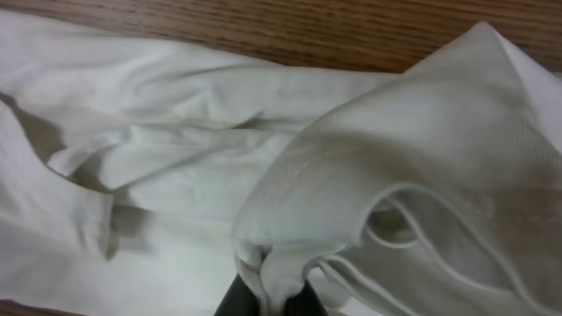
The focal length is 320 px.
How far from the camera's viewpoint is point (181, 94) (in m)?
0.15

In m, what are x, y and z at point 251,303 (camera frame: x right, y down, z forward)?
(-0.007, 0.032, 0.070)

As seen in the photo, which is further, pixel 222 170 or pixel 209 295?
pixel 209 295

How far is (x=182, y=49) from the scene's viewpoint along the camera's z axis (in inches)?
6.08

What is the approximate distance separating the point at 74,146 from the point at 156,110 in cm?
4.5

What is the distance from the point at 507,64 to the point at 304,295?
131 mm

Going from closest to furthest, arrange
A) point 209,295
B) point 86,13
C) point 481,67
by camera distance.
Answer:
point 481,67 → point 86,13 → point 209,295

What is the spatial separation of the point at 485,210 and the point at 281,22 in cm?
13.0

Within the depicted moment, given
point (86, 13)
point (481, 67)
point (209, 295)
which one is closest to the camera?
point (481, 67)

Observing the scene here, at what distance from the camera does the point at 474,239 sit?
5.96 inches

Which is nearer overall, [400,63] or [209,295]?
[400,63]

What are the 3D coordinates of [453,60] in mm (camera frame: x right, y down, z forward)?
(75, -42, 138)

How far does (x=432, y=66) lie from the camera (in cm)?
14.0

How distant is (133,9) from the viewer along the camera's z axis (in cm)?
15.5

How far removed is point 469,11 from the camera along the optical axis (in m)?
0.14

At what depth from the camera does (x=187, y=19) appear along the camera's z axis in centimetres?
15.3

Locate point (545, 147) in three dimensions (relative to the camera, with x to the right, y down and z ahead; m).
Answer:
(0.116, -0.005, 0.140)

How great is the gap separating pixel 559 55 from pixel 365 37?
0.272 ft

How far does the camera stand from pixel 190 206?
6.37 inches

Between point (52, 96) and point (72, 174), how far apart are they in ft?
0.16

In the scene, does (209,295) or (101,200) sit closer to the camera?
(101,200)

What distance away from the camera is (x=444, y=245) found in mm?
153

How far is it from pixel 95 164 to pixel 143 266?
0.07 m
